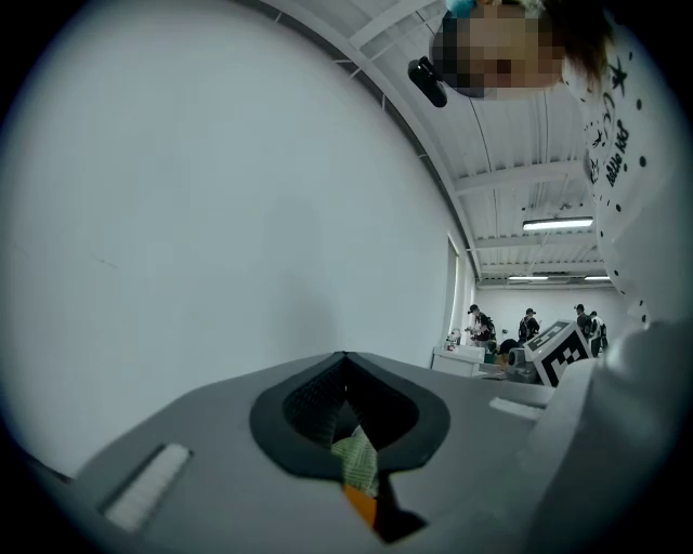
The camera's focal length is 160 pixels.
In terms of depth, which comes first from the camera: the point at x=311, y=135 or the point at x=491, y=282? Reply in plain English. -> The point at x=311, y=135 is nearer.
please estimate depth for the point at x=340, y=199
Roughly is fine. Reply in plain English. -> It's 68 cm away.
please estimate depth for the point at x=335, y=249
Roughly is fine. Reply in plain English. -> Maybe 66 cm.
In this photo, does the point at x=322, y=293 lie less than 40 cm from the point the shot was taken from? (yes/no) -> No.
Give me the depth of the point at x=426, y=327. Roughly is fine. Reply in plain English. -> It's 134 cm away.
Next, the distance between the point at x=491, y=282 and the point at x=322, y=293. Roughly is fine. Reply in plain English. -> I get 646 cm.
